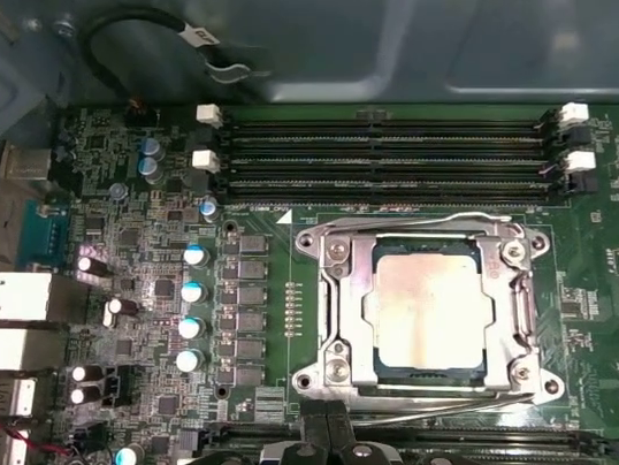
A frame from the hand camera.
More than 13 inches between the camera and the motherboard socket @ 327,319? Yes or no?
No
Find the depth of the surface at 389,330. Use inches.
Approx. 6.8 inches
What's the distance to the cpu @ 427,312 from the camera position? Use inches.
Approx. 6.8 inches
Does the camera see the surface at 389,257 at a greater distance than the surface at 170,20? Yes or no?
Yes
The surface at 273,341: less than 5 inches from camera? Yes or no?
No
